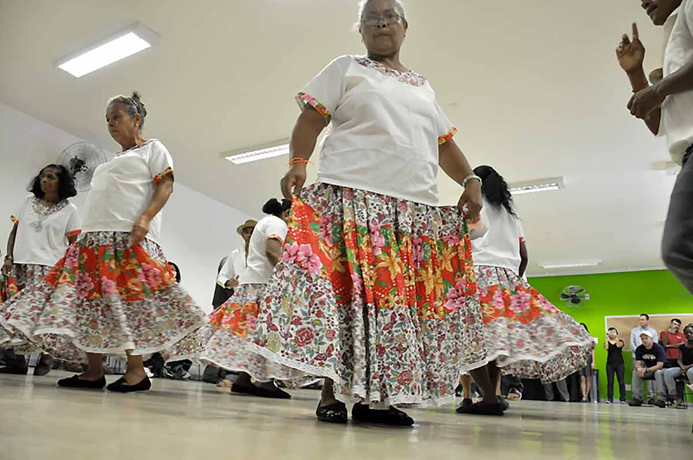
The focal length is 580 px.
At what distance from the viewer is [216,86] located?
6.24m

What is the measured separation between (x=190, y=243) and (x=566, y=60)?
6585 millimetres

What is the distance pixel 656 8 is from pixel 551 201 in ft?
27.3

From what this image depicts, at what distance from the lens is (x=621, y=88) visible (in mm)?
5863

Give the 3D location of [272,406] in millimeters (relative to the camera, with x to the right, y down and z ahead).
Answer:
(-343, 817, 2705)

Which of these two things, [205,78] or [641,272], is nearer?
[205,78]

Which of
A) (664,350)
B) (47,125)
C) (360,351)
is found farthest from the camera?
(664,350)

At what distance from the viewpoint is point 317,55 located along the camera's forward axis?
5.54 m

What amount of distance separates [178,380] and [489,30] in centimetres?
514

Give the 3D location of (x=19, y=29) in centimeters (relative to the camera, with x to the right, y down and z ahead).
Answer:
(-303, -186, 542)

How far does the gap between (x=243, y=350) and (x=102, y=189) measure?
123 centimetres

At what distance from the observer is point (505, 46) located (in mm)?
5184

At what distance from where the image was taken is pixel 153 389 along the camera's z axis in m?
3.27

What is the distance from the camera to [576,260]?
45.8ft

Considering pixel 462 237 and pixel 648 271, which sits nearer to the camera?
pixel 462 237

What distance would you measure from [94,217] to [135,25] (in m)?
2.91

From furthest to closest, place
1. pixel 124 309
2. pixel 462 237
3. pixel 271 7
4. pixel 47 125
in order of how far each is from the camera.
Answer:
pixel 47 125
pixel 271 7
pixel 124 309
pixel 462 237

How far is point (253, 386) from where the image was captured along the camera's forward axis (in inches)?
157

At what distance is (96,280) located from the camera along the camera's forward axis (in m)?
2.85

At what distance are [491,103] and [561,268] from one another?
9.86m

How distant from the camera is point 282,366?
343cm

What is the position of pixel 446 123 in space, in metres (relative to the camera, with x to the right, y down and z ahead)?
(0.38, -0.40, 2.22)
